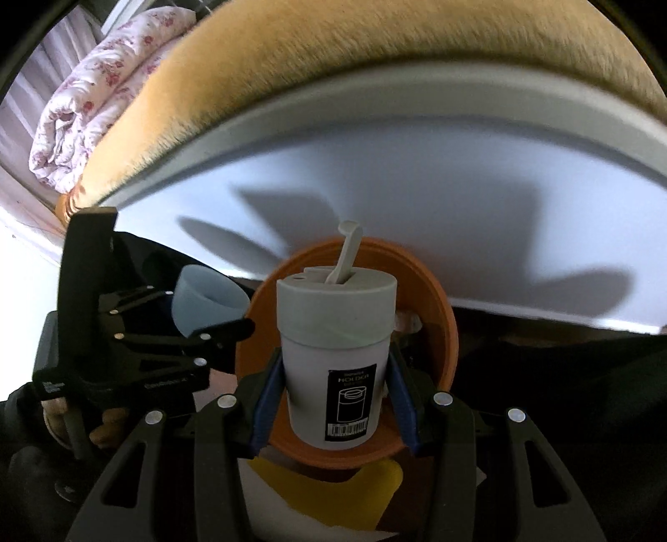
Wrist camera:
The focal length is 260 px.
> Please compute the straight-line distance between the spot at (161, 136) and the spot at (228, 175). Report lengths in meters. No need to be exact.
0.10m
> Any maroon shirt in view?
No
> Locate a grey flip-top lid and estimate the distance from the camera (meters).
(336, 334), 0.09m
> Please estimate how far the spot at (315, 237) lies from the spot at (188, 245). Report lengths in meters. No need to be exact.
0.30m
